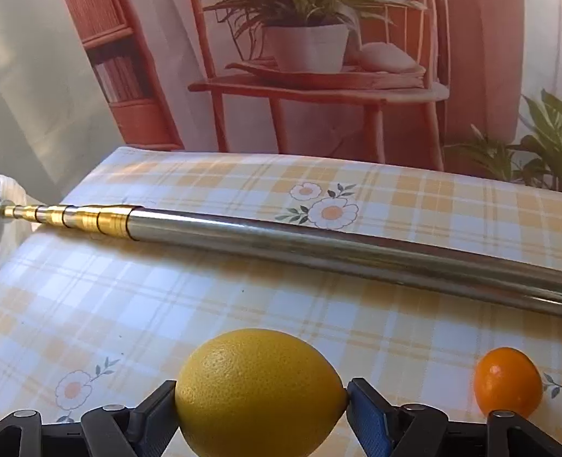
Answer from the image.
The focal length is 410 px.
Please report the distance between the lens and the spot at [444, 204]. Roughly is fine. 31 cm
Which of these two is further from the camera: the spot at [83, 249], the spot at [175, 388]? The spot at [83, 249]
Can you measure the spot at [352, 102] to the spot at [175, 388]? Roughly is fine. 60 cm
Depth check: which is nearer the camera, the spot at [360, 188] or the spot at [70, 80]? The spot at [360, 188]
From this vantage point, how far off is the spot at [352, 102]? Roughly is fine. 64 cm
